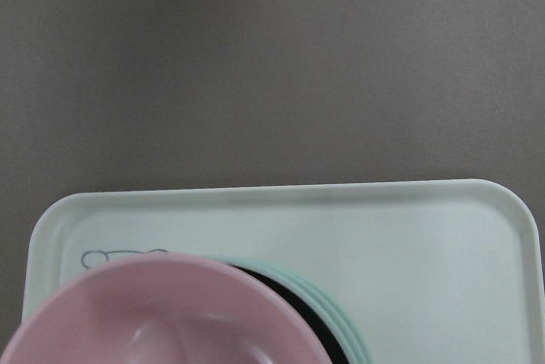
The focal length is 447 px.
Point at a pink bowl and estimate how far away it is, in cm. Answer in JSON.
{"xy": [173, 360], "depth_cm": 21.8}
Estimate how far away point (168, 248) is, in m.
0.281
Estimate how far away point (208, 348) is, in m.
0.218
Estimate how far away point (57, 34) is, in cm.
32.1
